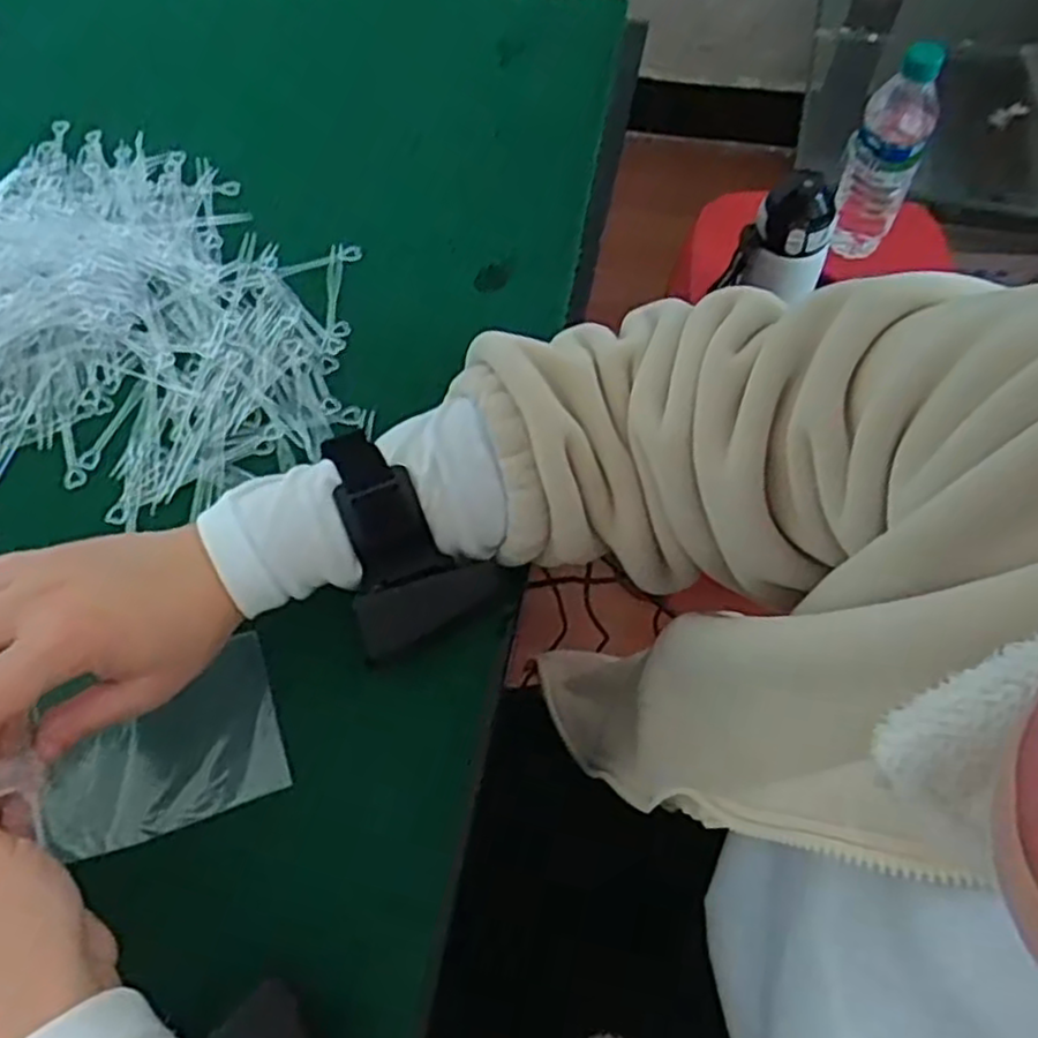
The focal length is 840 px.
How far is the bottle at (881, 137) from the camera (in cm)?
84.6
